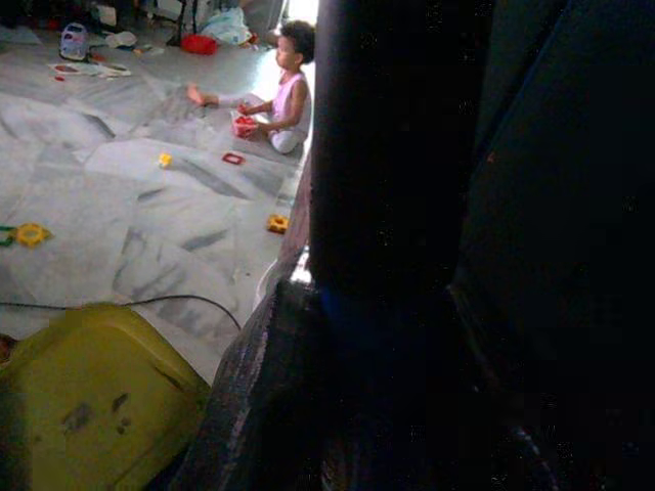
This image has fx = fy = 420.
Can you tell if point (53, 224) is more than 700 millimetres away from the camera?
Yes
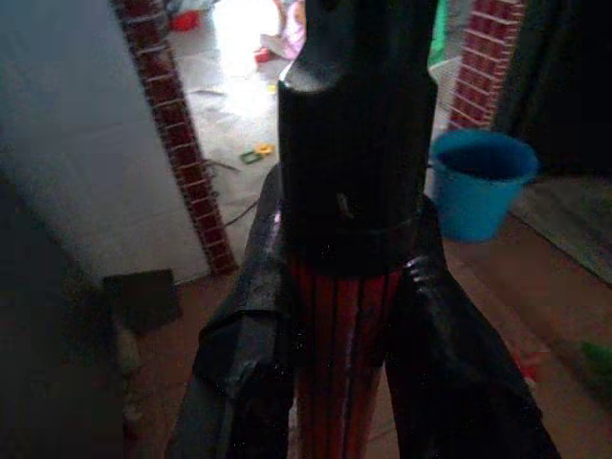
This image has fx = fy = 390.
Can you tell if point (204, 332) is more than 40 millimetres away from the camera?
Yes
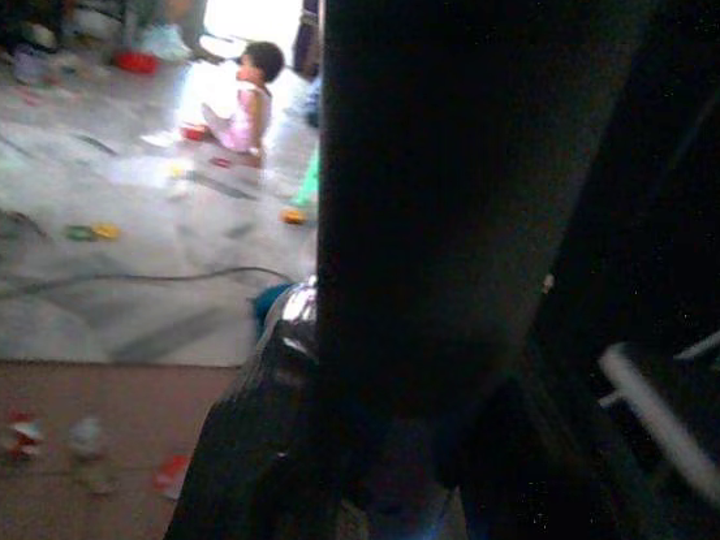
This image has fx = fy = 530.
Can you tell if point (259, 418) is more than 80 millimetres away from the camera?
No
